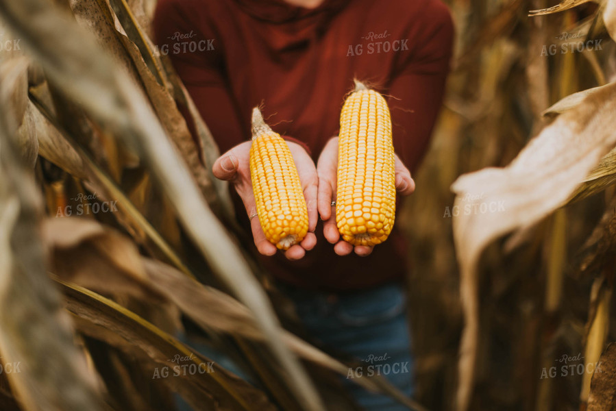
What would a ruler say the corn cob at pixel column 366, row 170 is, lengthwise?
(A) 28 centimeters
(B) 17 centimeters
(B)
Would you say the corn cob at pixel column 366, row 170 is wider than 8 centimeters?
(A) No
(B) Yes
(A)
